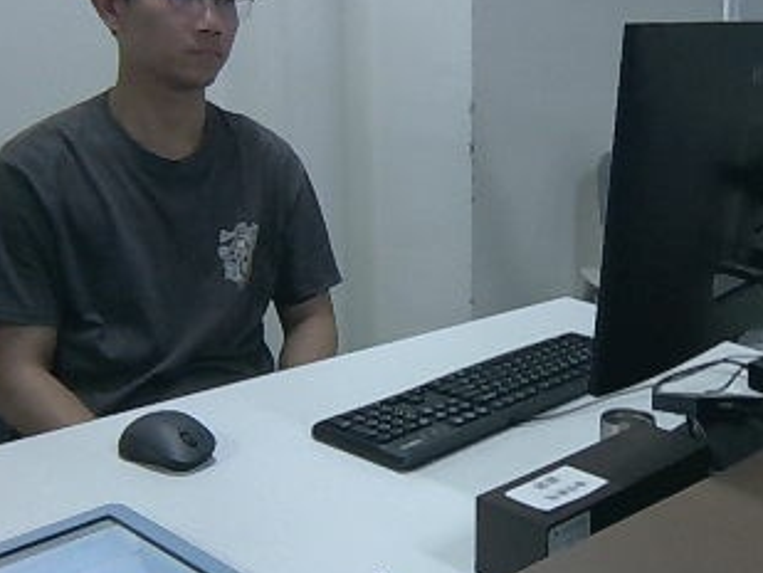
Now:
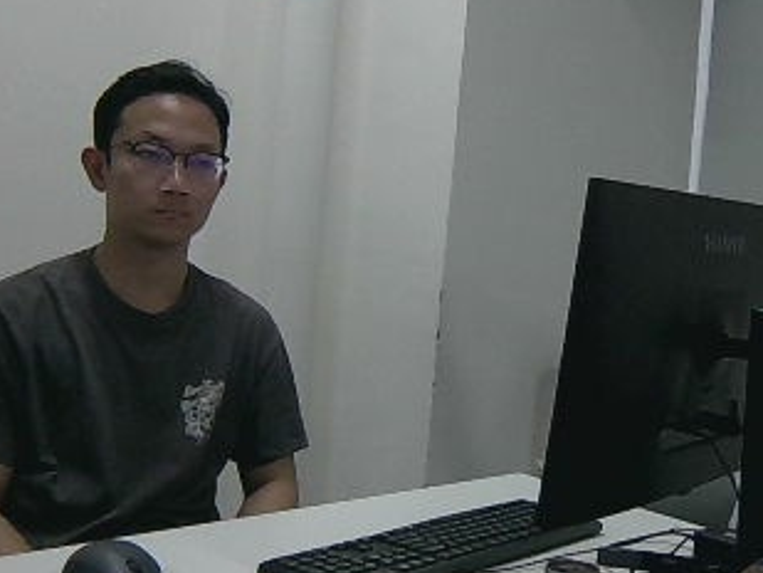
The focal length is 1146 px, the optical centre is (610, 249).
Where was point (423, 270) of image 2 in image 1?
[451, 81]
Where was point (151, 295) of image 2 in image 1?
[173, 140]
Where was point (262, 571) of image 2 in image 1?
[316, 432]
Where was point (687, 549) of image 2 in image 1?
[742, 379]
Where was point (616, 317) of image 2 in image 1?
[662, 173]
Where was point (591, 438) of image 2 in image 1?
[642, 300]
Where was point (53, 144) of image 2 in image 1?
out of view
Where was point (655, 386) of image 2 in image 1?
[706, 236]
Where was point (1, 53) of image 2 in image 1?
out of view
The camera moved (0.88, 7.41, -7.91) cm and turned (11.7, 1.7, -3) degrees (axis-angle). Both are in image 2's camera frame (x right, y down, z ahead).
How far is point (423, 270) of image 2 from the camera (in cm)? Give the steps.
In image 1: (451, 81)
Lens distortion: small
With the camera's turn undone = (451, 81) rotated by (-11.7, -1.7, 3) degrees = (421, 307)
Shift in y = 307 - 270 = 37 px
Pixels from centre = 307 - 249 = 58 px
Depth = (focal length × move down - pixels from centre × move ahead) / shift = (1146 × 7.41 - 58 × (-7.91)) / 37 = (8491.86 - (-458.78)) / 37 = 8950.64 / 37 = 241.9 cm
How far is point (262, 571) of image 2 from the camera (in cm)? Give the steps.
In image 1: (316, 432)
Lens distortion: small
With the camera's turn undone = (316, 432) rotated by (-11.7, -1.7, 3) degrees = (246, 668)
Shift in y = 668 - 571 = 97 px
Pixels from centre = 668 - 249 = 419 px
Depth = (focal length × move down - pixels from centre × move ahead) / shift = (1146 × 7.41 - 419 × (-7.91)) / 97 = (8491.86 - (-3314.29)) / 97 = 11806.15 / 97 = 121.7 cm
